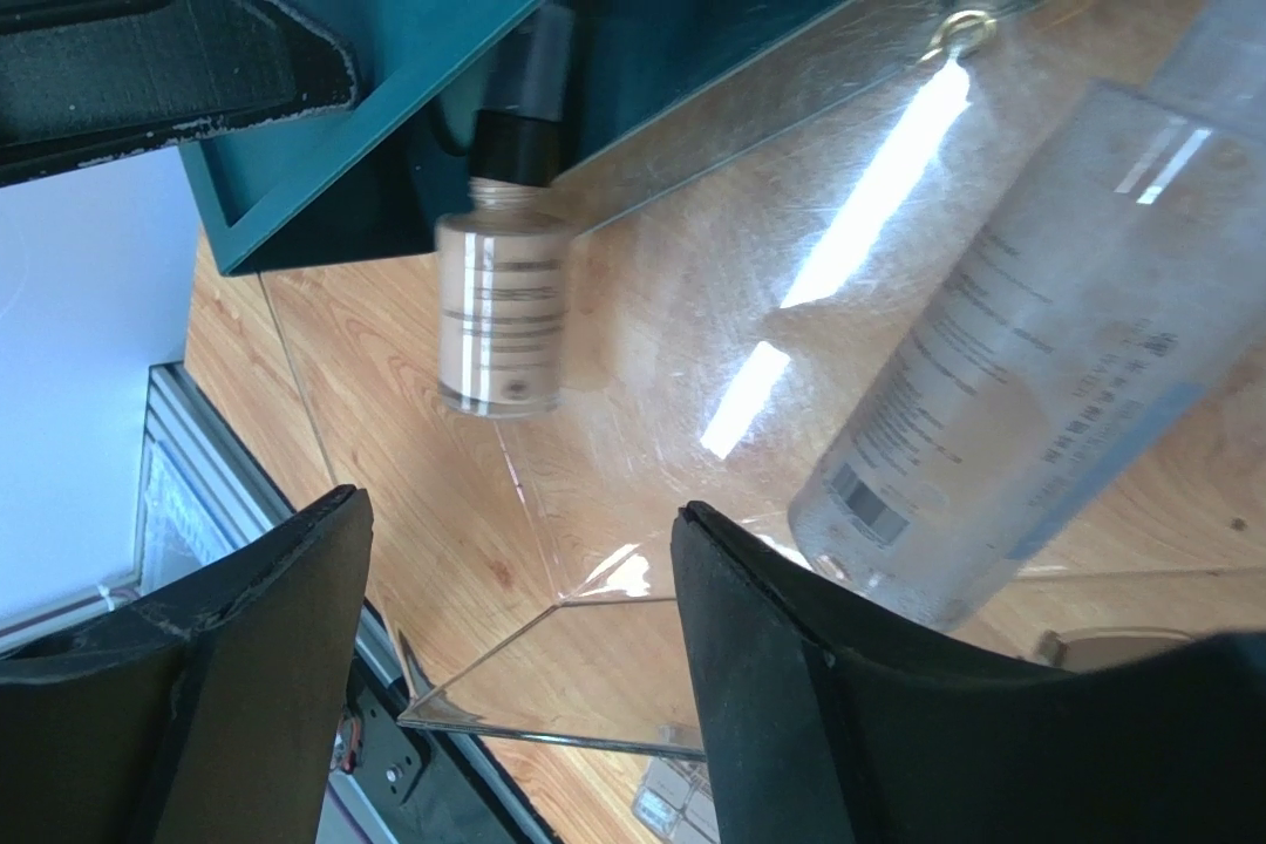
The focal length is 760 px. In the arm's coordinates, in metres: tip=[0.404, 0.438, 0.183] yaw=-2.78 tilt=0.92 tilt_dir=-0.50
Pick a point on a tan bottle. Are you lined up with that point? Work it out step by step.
Tan bottle: pixel (499, 317)
Where the gripper would land, going straight down: (817, 386)
Gap right in the picture ≈ -0.057 m
Gap up in the picture ≈ 0.029 m
Picture right, in the arm's axes = (cos(yaw), sin(yaw)) = (cos(-2.78), sin(-2.78)) = (-0.935, -0.354)
Picture up, in the arm's axes = (-sin(yaw), cos(yaw)) = (0.354, -0.935)
Move = gap right × picture right + gap up × picture up = -0.057 × (-0.935, -0.354) + 0.029 × (0.354, -0.935) = (0.064, -0.007) m
New position = tip + move = (0.404, 0.438) + (0.064, -0.007) = (0.468, 0.431) m
Length of the move = √(0.064² + (-0.007)²) = 0.064 m
Lined up (within 0.02 m)? 0.064 ≥ 0.02, so no
